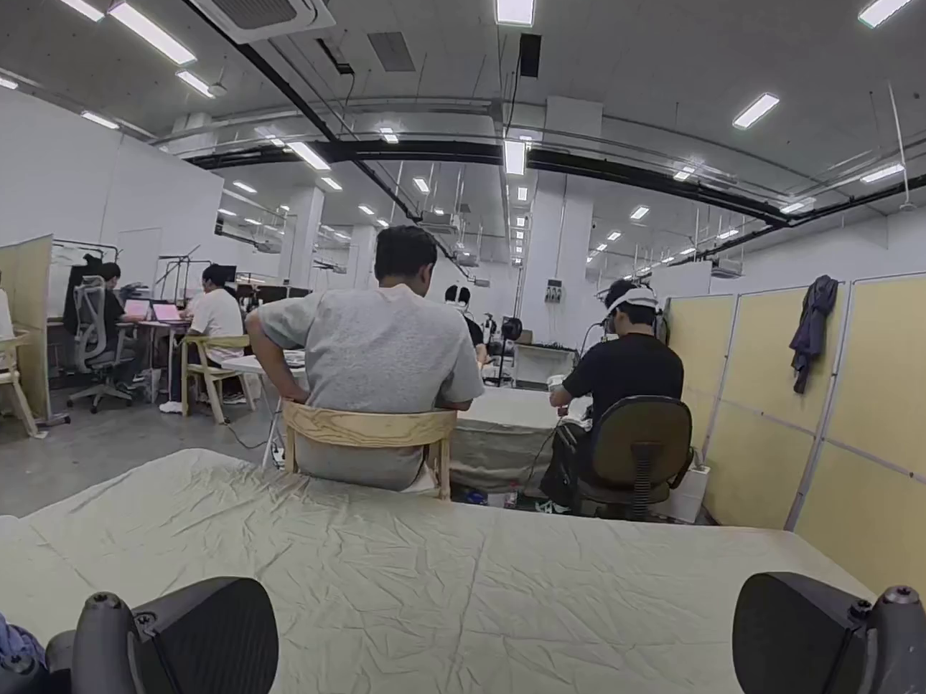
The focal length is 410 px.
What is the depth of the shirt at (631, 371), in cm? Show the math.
Actual size ≈ 46.1 cm
Edges: (568, 390), (679, 358)
Size in the image = √((679 − 568)² + (390 − 358)²) = 116 px
Distance from the camera = focal length × actual size ÷ size in the image = 410 × 46.1 ÷ 116 = 162.9 cm
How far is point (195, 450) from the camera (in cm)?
104.6
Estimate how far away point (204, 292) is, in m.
2.784
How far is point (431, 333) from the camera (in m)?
1.103
